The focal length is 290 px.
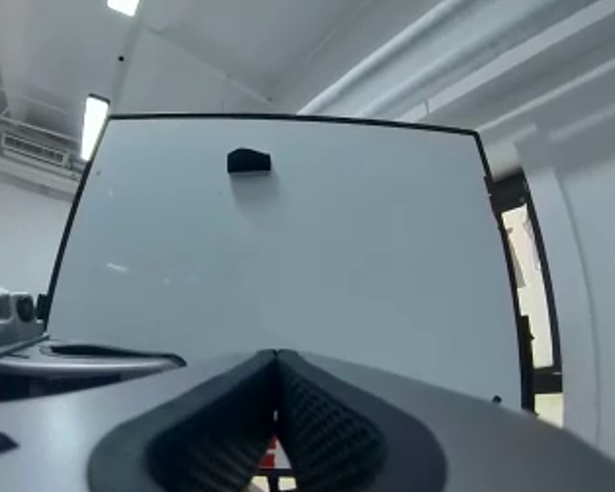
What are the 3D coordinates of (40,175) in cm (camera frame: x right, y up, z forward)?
(-347.9, 83.0, 288.2)

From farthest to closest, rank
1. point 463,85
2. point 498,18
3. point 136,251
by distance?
point 463,85, point 498,18, point 136,251

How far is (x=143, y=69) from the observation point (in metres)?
2.204

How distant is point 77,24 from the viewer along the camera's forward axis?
1637mm

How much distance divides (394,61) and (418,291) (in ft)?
2.593

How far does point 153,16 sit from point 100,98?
87.5 cm

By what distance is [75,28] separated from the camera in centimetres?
167.0

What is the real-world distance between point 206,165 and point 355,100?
0.716 metres

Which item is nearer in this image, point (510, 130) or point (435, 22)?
point (435, 22)

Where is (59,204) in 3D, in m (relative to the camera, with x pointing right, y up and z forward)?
(-3.471, 0.491, 3.296)

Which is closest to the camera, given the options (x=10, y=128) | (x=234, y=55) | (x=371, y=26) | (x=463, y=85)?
(x=463, y=85)

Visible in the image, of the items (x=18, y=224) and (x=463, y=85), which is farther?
(x=18, y=224)

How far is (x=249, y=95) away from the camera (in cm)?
252.0

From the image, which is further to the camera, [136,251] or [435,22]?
[435,22]

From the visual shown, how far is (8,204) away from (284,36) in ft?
13.400

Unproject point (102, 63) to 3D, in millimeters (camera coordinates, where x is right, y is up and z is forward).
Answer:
(-1928, 1696, 2072)

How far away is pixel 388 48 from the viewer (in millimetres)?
902

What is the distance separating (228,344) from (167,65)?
2.664 m

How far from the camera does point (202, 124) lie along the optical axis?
777 mm

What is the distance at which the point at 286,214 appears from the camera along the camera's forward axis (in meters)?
0.726

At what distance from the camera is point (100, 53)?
6.472ft

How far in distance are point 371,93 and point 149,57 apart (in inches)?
87.30

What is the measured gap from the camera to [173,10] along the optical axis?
1.696 meters
